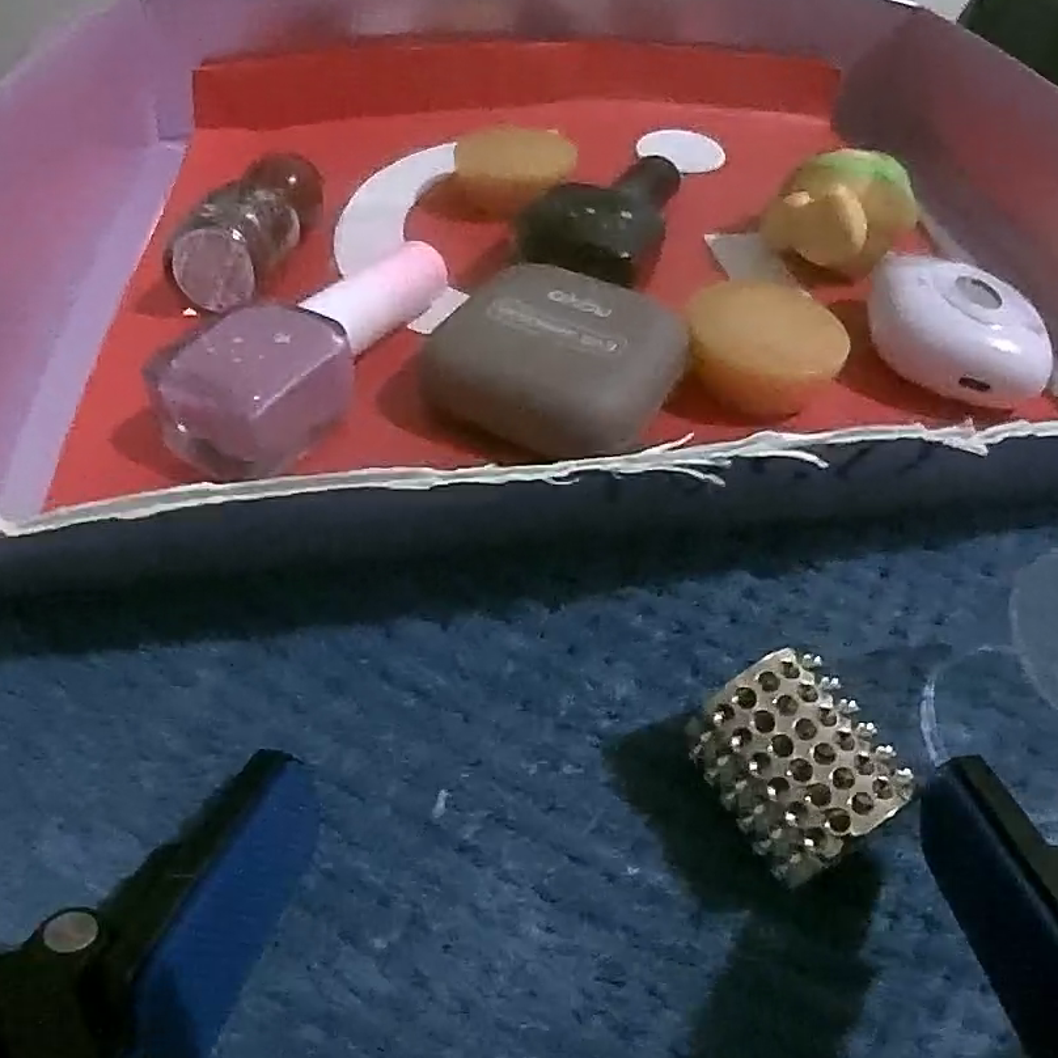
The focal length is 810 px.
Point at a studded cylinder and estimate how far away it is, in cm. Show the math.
Position in the image: (802, 767)
Edges: (729, 812), (860, 711)
Apparent size = √((860 - 729)² + (812 - 711)²) = 165 px
Actual size ≈ 2.4 cm
Distance from the camera = focal length · actual size / apparent size = 810 · 2.4 / 165 = 11.8 cm
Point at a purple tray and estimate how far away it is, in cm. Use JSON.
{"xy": [1014, 479], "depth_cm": 15.5}
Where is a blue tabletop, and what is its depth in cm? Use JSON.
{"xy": [489, 1015], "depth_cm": 9.7}
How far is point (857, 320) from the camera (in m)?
0.212
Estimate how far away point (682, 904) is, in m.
0.111
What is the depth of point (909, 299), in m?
0.184
